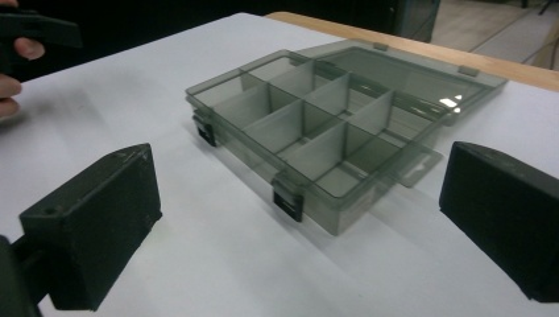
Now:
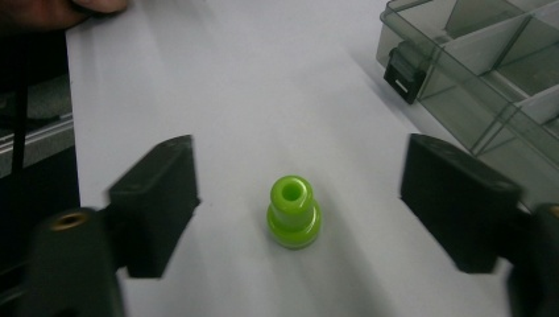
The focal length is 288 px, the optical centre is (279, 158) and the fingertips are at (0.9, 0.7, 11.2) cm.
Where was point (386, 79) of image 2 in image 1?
[200, 135]
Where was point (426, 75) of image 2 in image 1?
[212, 127]
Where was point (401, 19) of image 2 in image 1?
[194, 98]
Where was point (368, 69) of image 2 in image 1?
[193, 132]
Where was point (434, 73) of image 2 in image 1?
[218, 126]
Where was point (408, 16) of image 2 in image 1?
[199, 97]
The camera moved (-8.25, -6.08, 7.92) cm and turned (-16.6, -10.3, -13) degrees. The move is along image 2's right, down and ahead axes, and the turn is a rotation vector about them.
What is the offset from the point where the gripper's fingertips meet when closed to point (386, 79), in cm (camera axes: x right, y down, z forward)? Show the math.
Match in image 1: (200, 135)
Lens distortion: small
Without the rotation = (200, 135) rotated by (16.6, 10.3, 13) degrees = (267, 37)
Parallax in x = 267 - 386 = -119 px
Pixels from centre = 267 - 279 = -12 px
Depth = (focal length * move right - pixels from centre * move ahead) / parallax = (288 * (-8.25) - (-12) * 7.92) / (-119) = (-2376 - (-95.04)) / (-119) = -2280.96 / (-119) = 19.2 cm
Right of the camera = (x - centre x) * depth / focal length = (386 - 279) * 19.2 / 288 = 7.1 cm
Down from the camera = (y - centre y) * depth / focal length = (79 - 158) * 19.2 / 288 = -5.3 cm
From the fingertips = (right, down, depth) - fingertips = (7.1, -5.3, 19.2) - (0.9, 0.7, 11.2) = (6.2, -6.0, 8.0) cm
If I closed now, would that point be between the fingertips? no
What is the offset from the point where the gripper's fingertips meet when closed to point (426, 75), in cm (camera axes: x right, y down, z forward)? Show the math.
Match in image 1: (212, 127)
Lens distortion: small
Without the rotation = (212, 127) rotated by (16.6, 10.3, 13) degrees = (281, 30)
Parallax in x = 281 - 426 = -145 px
Pixels from centre = 281 - 279 = 2 px
Depth = (focal length * move right - pixels from centre * move ahead) / parallax = (288 * (-8.25) - 2 * 7.92) / (-145) = (-2376 - 15.84) / (-145) = -2391.84 / (-145) = 16.5 cm
Right of the camera = (x - centre x) * depth / focal length = (426 - 279) * 16.5 / 288 = 8.4 cm
Down from the camera = (y - centre y) * depth / focal length = (75 - 158) * 16.5 / 288 = -4.8 cm
From the fingertips = (right, down, depth) - fingertips = (8.4, -4.8, 16.5) - (0.9, 0.7, 11.2) = (7.5, -5.5, 5.3) cm
If I closed now, would that point be between the fingertips? no
